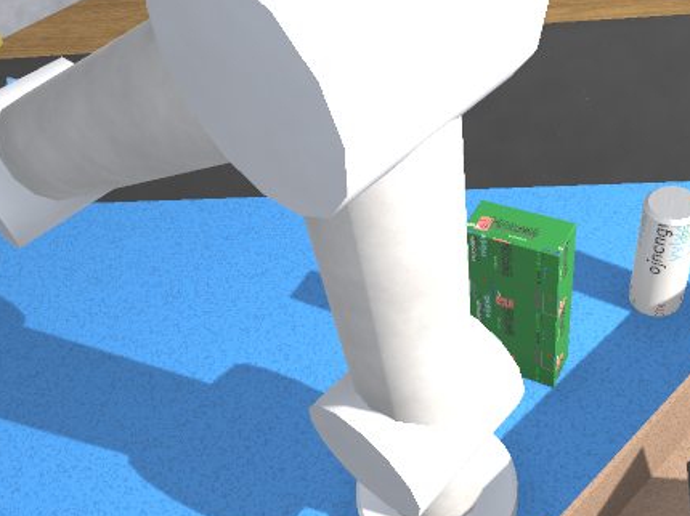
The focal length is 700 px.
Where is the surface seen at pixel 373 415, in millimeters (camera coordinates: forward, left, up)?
(430, -18, -98)

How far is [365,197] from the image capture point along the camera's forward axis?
0.960 ft

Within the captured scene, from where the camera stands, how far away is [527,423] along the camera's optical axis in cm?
62.6

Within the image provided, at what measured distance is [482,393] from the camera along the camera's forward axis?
1.477 feet

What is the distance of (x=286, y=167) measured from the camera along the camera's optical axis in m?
0.268

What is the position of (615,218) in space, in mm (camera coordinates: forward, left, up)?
(785, -315, 46)

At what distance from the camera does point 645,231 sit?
61.5 centimetres

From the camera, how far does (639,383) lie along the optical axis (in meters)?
0.629

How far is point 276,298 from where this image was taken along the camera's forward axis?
0.803 meters

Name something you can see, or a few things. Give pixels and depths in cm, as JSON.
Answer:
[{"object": "can", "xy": [665, 249], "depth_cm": 60.9}]

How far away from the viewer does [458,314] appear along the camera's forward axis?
0.374 metres
